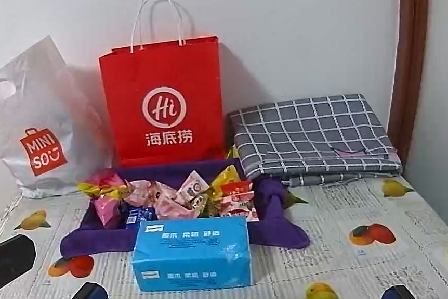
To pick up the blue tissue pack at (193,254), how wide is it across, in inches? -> 4
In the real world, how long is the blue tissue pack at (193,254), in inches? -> 6
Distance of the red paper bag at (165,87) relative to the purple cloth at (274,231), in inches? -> 13
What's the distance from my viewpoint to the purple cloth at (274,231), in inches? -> 19
